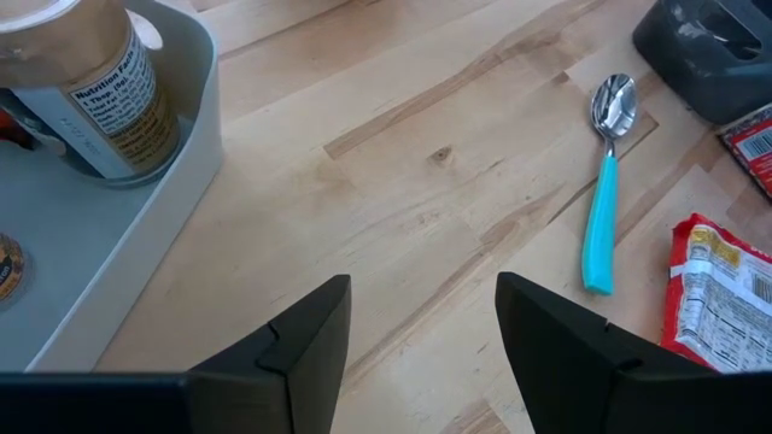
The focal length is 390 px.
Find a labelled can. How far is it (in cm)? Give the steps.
Pixel: (76, 65)
Opposite edges: (31, 112), (148, 57)
Apparent span = √((148 - 31)² + (112 - 57)²) = 129 px
Physical span ≈ 4.8 cm
Depth = focal length × physical span / apparent span = 390 × 4.8 / 129 = 14.5 cm
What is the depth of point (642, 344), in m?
0.066
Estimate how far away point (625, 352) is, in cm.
6.3
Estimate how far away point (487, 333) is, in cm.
23.4
